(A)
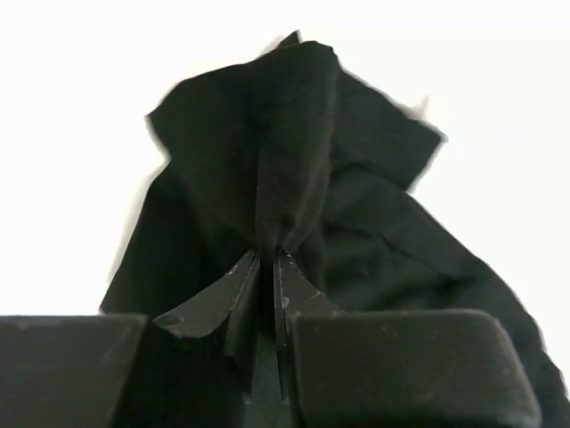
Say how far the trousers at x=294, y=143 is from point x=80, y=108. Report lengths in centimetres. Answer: 14.1 centimeters
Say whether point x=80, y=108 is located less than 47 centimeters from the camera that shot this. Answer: Yes
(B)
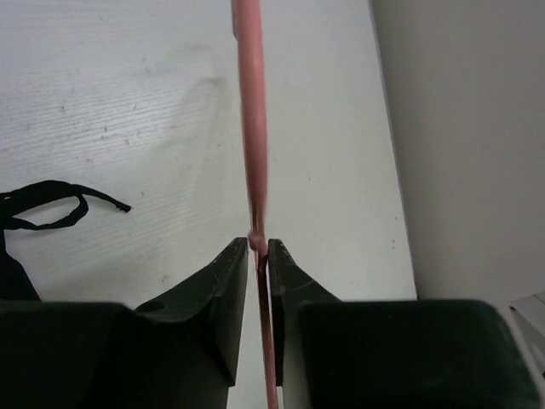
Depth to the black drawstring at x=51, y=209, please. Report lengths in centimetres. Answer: 24.6 centimeters
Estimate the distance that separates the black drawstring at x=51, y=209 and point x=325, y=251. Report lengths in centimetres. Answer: 29.4 centimeters
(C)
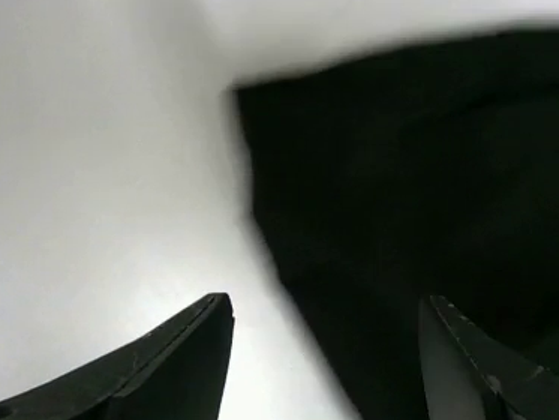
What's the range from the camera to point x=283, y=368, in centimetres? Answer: 23.5 centimeters
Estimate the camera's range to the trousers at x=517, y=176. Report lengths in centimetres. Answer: 20.9 centimeters
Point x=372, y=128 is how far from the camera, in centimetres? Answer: 20.5 centimeters
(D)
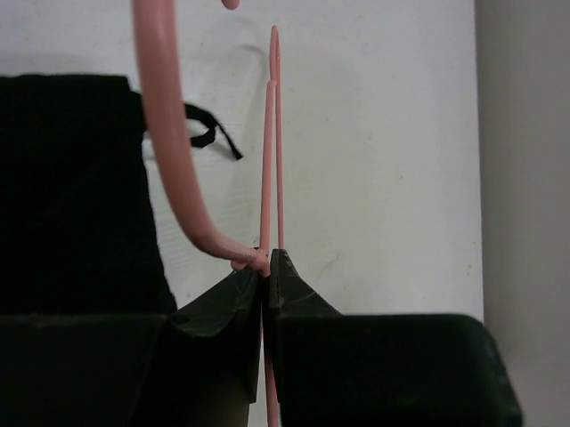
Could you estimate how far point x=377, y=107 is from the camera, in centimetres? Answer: 37.4 centimeters
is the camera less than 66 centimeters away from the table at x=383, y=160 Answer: Yes
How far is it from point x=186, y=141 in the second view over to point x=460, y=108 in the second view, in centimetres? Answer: 37.9 centimeters
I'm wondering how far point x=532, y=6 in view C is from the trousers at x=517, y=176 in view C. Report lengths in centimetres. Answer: 5.9 centimeters
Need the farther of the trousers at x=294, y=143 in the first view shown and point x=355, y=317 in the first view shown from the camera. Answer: The trousers at x=294, y=143 in the first view shown
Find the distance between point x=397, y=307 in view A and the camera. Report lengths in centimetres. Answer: 29.5 centimeters
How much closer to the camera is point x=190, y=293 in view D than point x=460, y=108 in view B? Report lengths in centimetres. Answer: 19.1 centimeters
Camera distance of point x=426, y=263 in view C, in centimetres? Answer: 22.0 centimeters
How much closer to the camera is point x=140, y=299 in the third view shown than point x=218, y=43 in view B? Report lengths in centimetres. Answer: 9.9 centimeters
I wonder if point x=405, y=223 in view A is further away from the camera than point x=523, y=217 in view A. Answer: No
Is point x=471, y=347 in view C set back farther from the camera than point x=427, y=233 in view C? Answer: No
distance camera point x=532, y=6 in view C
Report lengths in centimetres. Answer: 19.5 centimeters
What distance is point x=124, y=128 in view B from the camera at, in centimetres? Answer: 27.4 centimeters
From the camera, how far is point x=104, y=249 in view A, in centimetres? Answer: 24.6 centimeters
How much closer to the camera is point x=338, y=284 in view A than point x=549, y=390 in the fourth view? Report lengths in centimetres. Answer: 24.5 centimeters
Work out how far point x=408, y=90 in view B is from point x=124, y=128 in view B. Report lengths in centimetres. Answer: 41.6 centimeters
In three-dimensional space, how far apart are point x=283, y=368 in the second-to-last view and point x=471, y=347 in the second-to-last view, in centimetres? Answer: 14.4 centimeters
